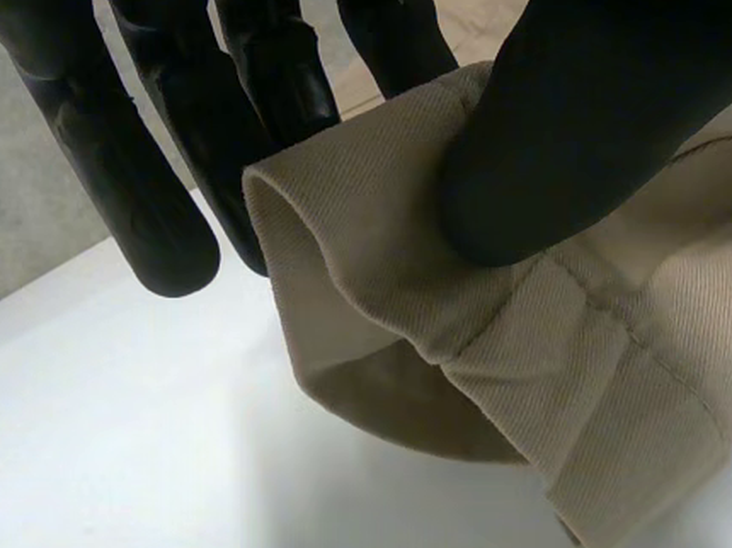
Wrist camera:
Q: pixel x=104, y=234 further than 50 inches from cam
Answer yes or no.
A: No
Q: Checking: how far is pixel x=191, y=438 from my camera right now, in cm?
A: ~27.7 centimeters
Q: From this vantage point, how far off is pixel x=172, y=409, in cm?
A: ~30.5 centimeters
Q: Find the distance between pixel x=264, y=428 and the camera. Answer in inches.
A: ~10.3 inches
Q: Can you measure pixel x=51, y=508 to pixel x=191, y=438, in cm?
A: ~6.9 centimeters
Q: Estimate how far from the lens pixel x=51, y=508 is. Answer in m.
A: ~0.280 meters
